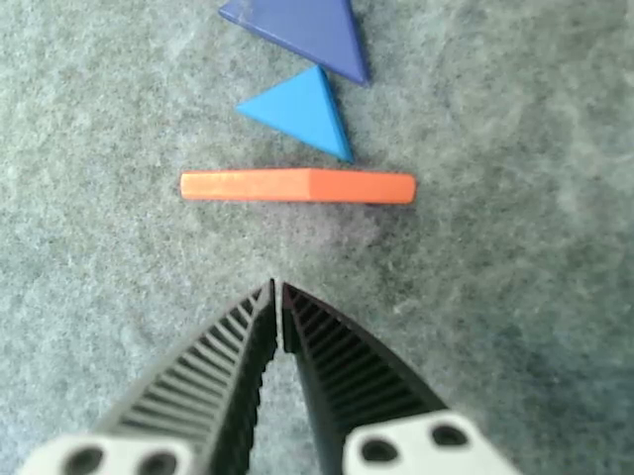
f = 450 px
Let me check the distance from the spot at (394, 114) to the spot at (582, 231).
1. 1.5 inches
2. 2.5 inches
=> 2
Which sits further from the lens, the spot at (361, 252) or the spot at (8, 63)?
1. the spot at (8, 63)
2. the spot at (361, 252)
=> 1
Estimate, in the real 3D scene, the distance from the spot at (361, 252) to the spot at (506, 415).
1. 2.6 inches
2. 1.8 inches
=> 1
